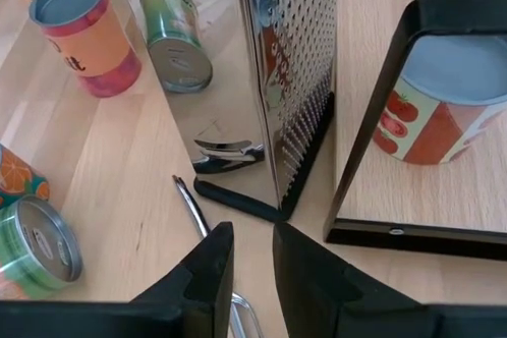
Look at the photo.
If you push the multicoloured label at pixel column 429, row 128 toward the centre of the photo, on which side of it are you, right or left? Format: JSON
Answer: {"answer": "right"}
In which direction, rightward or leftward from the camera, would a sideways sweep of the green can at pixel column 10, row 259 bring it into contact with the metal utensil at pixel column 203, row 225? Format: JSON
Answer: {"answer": "rightward"}
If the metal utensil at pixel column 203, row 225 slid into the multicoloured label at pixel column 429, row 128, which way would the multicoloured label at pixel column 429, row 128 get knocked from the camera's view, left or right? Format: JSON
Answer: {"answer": "right"}
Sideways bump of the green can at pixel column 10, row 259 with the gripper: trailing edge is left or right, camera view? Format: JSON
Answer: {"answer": "right"}
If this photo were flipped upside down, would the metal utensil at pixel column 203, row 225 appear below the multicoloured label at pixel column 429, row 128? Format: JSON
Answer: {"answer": "no"}
